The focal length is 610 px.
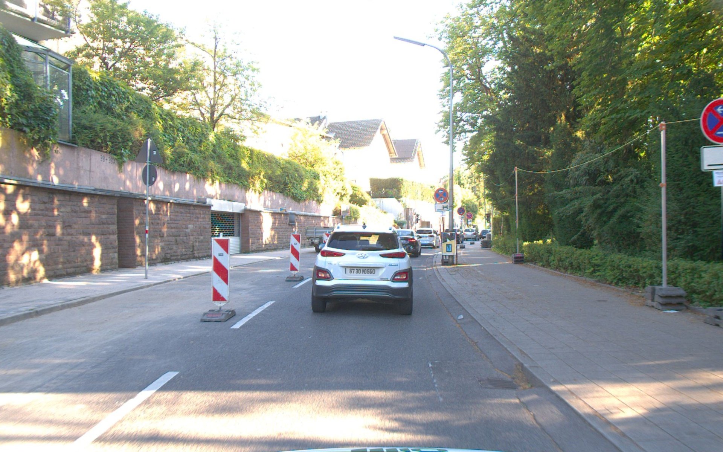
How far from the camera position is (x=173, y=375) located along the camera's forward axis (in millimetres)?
6464

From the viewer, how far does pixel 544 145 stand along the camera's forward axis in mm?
24300

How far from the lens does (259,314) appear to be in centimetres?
1090

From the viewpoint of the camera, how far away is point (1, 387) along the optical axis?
6056mm

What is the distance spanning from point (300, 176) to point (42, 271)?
30.5 meters

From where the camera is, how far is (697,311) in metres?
9.80

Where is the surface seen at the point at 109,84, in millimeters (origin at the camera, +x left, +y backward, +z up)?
(8758, -20659, 4478)

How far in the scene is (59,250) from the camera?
51.9 ft

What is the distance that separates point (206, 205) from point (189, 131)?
333 centimetres

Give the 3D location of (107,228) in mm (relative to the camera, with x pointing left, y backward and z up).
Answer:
(7904, -18517, -177)

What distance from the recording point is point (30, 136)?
15519 millimetres

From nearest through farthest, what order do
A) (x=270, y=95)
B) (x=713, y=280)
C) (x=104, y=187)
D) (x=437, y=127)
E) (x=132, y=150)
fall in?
(x=713, y=280), (x=104, y=187), (x=132, y=150), (x=270, y=95), (x=437, y=127)

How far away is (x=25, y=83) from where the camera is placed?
15.3m

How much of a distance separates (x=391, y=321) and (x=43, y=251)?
9735 mm

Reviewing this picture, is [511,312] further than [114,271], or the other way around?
[114,271]

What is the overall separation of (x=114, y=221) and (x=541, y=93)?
17.4 metres

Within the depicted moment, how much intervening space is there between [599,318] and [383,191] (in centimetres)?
6899

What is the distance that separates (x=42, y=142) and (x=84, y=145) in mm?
2179

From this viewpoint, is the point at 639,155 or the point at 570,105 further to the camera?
the point at 570,105

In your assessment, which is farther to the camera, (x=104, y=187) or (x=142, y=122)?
(x=142, y=122)

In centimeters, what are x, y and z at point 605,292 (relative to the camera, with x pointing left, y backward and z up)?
(-503, -1287, -141)

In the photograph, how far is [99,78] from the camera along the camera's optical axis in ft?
65.6

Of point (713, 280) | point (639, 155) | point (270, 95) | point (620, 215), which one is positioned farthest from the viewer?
point (270, 95)
